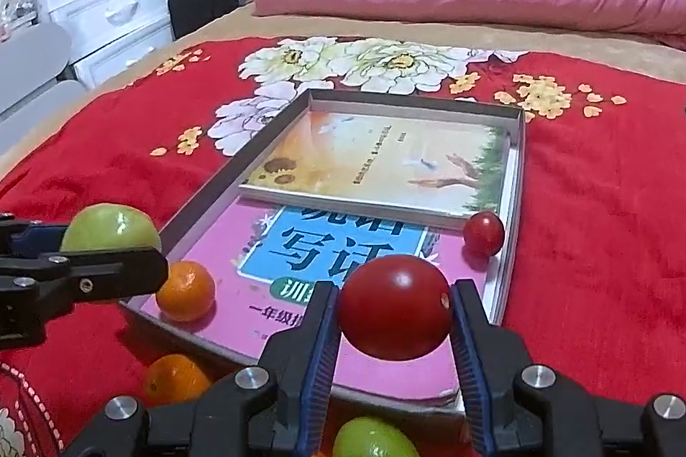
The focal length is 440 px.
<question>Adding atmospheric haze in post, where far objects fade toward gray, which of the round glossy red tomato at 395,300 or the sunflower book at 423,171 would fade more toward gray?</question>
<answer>the sunflower book</answer>
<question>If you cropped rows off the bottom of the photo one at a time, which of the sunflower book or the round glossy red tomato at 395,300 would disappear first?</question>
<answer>the round glossy red tomato</answer>
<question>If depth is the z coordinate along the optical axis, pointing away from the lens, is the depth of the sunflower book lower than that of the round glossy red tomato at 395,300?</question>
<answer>no</answer>
